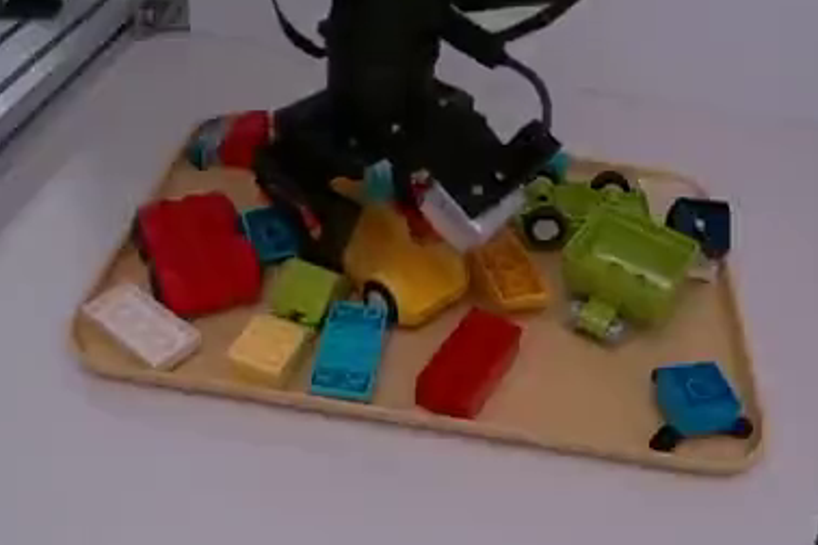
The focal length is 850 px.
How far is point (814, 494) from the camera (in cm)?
42.9
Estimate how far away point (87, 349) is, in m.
0.459
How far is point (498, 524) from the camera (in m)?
0.402
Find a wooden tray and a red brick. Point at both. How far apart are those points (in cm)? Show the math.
Wooden tray: pixel (572, 407), depth ≈ 45.7 cm
Red brick: pixel (468, 362), depth ≈ 44.6 cm
Offset in the image plane ≈ 6.2 cm
Depth offset = 45.7 - 44.6 = 1.1 cm
Straight-line distance = √(offset in the image plane² + depth offset²) = √(6.2² + 1.1²) = 6.3 cm
